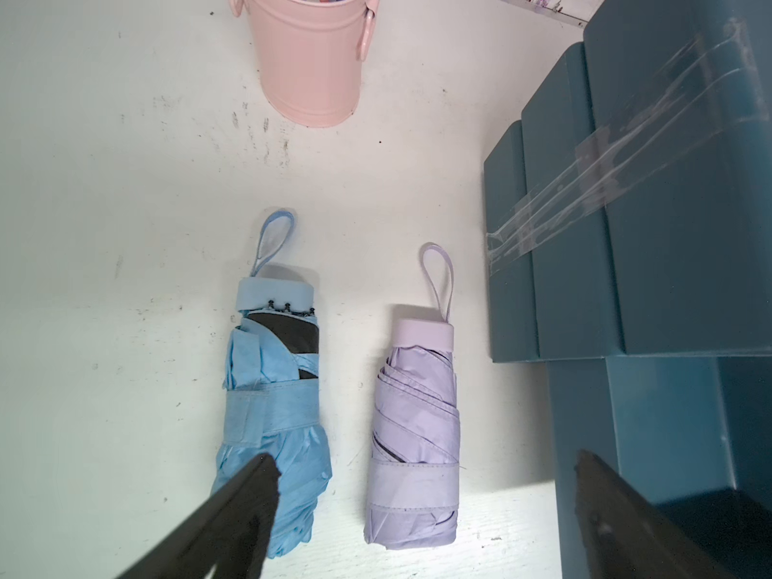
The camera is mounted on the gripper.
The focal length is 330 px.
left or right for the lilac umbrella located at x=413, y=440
left
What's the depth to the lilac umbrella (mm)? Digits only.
248
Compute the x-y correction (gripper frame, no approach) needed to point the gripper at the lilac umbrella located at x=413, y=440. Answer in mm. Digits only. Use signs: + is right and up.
[-14, -123]
